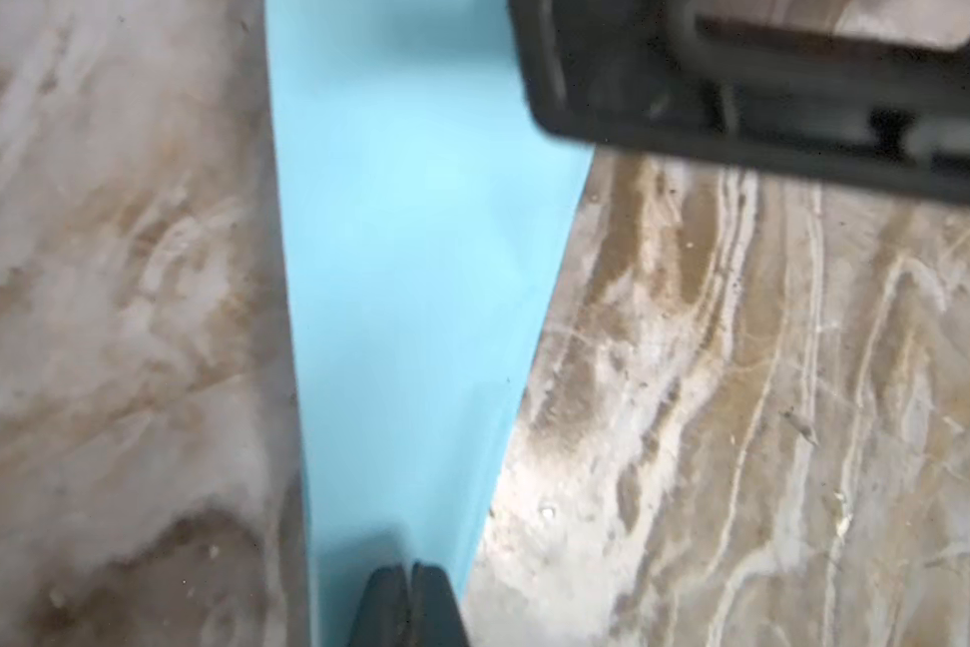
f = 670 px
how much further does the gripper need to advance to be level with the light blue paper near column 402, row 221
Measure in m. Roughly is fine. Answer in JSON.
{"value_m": 0.03}

